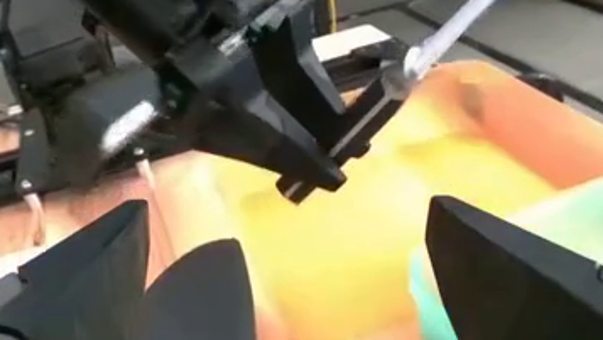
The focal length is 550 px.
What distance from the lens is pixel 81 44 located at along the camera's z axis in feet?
1.49

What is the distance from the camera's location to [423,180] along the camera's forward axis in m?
0.48

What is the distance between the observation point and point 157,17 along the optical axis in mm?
225

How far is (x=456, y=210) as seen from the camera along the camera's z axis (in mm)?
101

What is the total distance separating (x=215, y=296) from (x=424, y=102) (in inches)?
11.96

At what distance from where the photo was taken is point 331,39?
0.75m

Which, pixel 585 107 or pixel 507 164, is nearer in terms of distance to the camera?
pixel 507 164

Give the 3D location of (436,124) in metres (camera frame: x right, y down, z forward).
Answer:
(0.127, -0.045, 0.536)

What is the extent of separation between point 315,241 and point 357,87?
0.23 metres

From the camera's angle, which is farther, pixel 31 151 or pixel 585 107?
pixel 585 107

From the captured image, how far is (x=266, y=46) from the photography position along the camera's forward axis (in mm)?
263

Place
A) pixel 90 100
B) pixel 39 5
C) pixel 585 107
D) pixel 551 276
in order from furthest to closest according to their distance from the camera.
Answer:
pixel 585 107
pixel 39 5
pixel 90 100
pixel 551 276

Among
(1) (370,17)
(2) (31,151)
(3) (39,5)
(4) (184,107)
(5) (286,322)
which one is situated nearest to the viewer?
(4) (184,107)

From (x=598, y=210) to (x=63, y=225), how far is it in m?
0.41

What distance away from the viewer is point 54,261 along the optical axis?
7.5cm

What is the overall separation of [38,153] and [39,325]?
53.1 centimetres

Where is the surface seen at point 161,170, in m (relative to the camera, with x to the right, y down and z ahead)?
(-0.138, 0.000, 0.528)

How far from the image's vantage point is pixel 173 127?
230mm

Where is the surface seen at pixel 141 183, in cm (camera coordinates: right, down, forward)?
(-15.3, 1.3, 51.1)

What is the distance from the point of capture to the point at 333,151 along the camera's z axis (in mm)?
262

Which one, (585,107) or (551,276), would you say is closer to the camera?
(551,276)

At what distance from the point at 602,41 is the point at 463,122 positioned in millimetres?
2491

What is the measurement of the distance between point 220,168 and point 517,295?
446 mm
